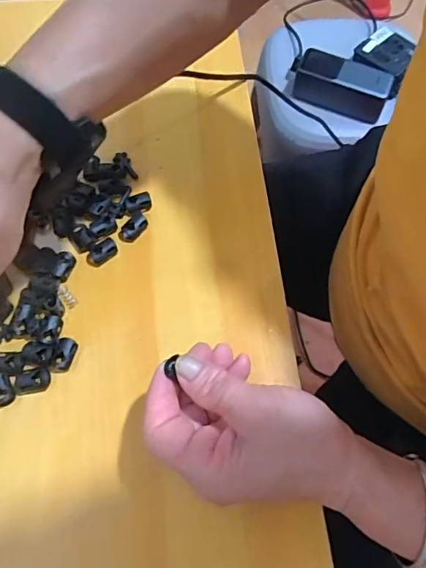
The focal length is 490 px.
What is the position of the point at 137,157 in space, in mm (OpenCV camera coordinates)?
(-62, -107, 411)

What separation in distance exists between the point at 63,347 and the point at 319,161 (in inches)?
12.18

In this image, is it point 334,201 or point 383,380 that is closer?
point 383,380

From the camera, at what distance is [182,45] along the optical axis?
282 mm

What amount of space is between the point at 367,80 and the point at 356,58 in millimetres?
59

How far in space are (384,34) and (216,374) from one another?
667 millimetres

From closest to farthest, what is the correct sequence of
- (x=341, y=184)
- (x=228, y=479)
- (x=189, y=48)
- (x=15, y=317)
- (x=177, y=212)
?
(x=228, y=479) < (x=189, y=48) < (x=15, y=317) < (x=177, y=212) < (x=341, y=184)

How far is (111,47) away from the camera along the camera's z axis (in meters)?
0.254

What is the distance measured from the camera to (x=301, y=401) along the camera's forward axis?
0.839 ft

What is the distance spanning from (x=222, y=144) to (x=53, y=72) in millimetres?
193

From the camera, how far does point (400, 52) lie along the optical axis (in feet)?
2.259

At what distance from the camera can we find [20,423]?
1.074ft

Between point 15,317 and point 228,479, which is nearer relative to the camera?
point 228,479

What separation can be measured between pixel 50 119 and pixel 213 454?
0.618ft

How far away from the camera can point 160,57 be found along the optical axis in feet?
0.907

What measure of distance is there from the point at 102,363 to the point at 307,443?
0.514 ft

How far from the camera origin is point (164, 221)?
1.250ft

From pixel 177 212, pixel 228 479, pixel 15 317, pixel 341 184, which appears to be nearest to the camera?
pixel 228 479

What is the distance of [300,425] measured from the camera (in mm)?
246

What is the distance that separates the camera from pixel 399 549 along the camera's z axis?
24.7 centimetres

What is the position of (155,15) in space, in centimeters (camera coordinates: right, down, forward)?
(-3.0, -14.4, 25.8)

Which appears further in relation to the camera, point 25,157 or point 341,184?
point 341,184

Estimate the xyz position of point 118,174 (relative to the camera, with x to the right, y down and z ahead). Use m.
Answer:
(-0.076, -0.090, 0.403)
